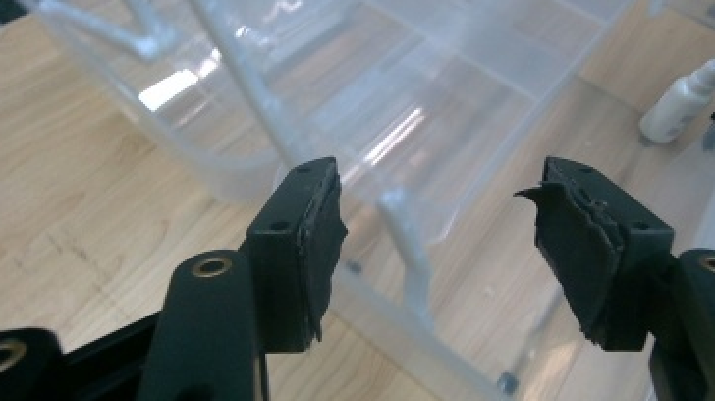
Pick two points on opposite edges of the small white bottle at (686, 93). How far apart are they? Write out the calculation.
True size ~ 2.9 cm
Endpoints: (673, 82), (702, 108)
Size in pixels = sqrt((702 - 673)**2 + (108 - 82)**2) = 39 px
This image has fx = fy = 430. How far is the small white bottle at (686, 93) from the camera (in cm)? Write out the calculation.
Depth = focal length * true size / size in pixels = 430 * 2.9 / 39 = 32.0 cm
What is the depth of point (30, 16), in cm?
36.1
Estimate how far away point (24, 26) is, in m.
0.355
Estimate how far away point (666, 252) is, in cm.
7.7
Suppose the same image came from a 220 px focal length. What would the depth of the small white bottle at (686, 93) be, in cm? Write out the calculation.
Depth = focal length * true size / size in pixels = 220 * 2.9 / 39 = 16.4 cm
